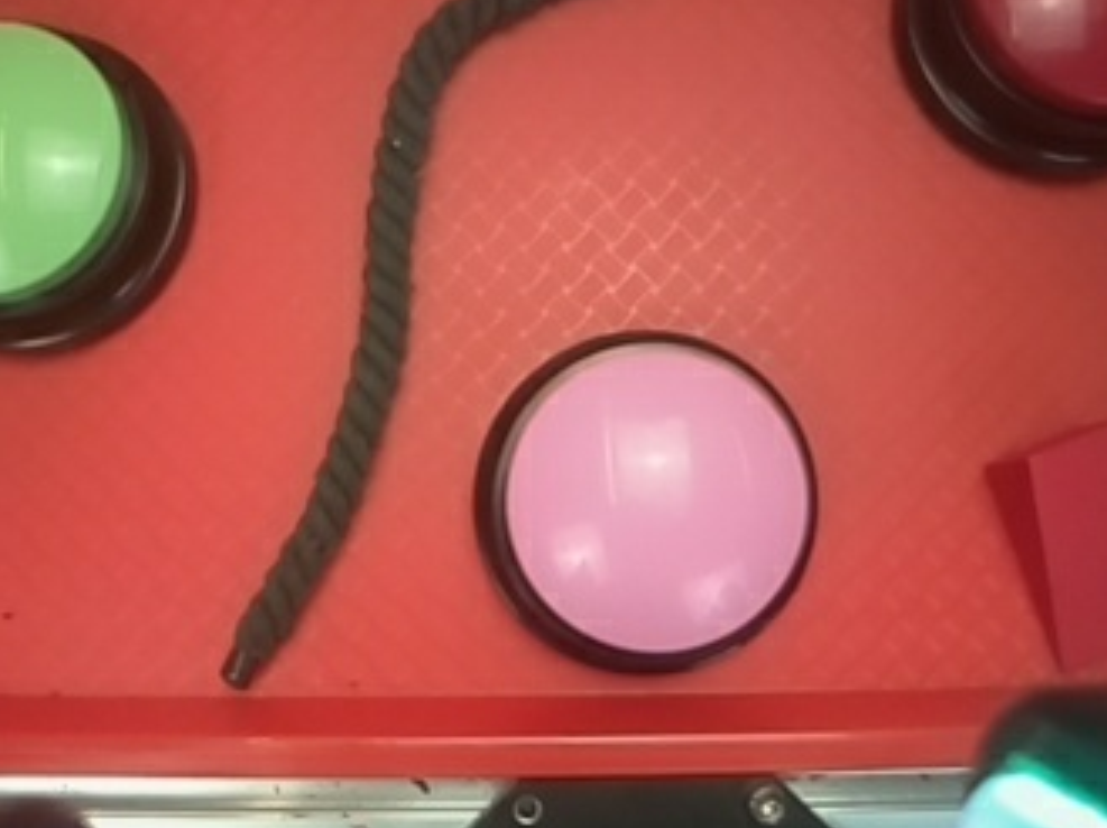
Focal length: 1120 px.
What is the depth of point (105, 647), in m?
0.290
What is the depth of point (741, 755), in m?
0.279
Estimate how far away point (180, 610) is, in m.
0.291
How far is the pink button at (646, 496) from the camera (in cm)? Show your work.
Actual span ≈ 7.9 cm
Edges: (646, 338), (646, 671)
Span in pixels = 671 - 338 = 333 px
Distance = focal length * actual span / span in pixels = 1120 * 7.9 / 333 = 26.6 cm
